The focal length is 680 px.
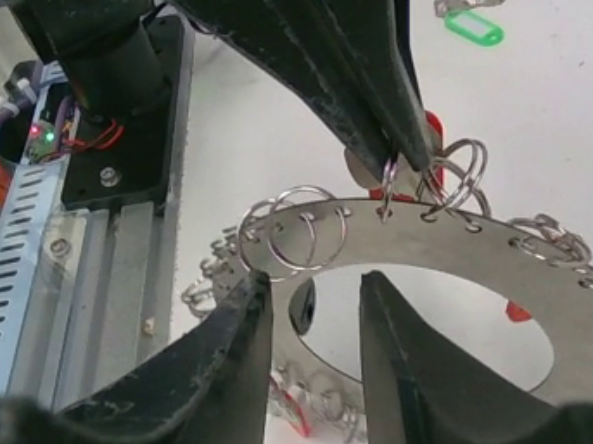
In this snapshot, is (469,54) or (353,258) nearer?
(353,258)

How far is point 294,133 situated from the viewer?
448mm

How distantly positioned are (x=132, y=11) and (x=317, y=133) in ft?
0.457

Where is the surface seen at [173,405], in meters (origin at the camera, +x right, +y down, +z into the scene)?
(-0.014, 0.021, 0.077)

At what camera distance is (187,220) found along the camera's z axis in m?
0.418

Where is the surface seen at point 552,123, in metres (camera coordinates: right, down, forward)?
(0.159, -0.061, 0.409)

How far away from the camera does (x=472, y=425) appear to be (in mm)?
68

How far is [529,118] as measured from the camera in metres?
0.416

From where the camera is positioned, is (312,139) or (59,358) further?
(312,139)

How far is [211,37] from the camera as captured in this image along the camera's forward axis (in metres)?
0.539

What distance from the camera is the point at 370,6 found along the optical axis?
0.377 ft

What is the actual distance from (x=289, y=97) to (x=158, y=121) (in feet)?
0.306

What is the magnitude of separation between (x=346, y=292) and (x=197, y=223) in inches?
4.27

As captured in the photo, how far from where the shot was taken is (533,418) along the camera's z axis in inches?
2.73

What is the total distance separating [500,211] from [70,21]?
273 mm

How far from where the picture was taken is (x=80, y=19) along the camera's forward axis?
0.399m

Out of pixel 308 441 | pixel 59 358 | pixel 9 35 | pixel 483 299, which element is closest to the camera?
pixel 308 441

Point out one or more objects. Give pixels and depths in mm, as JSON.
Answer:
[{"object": "green key", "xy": [465, 18], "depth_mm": 491}]
